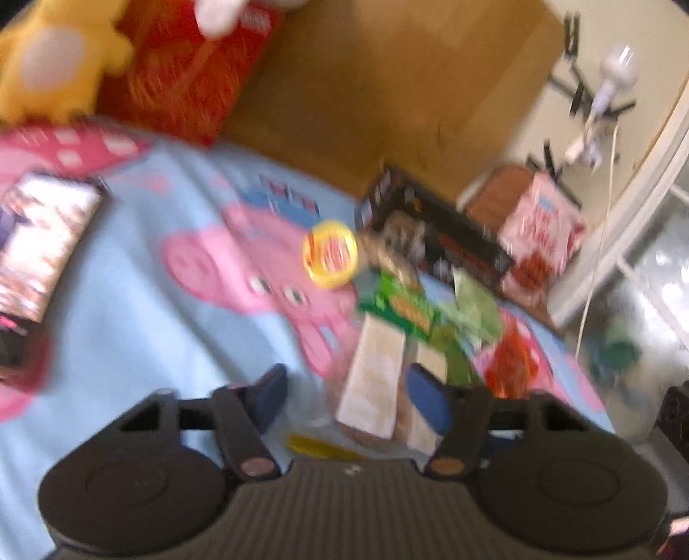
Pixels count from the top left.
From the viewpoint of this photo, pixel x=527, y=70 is 37.9 centimetres away.
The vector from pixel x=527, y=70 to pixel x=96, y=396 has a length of 64.6 centimetres.
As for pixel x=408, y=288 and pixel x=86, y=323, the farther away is pixel x=408, y=288.
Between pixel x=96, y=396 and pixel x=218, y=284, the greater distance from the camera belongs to pixel x=218, y=284.
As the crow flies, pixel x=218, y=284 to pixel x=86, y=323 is 8.6 centimetres.
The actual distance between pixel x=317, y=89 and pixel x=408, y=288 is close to 33.2 centimetres.
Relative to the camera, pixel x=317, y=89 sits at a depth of 39.5 centimetres.
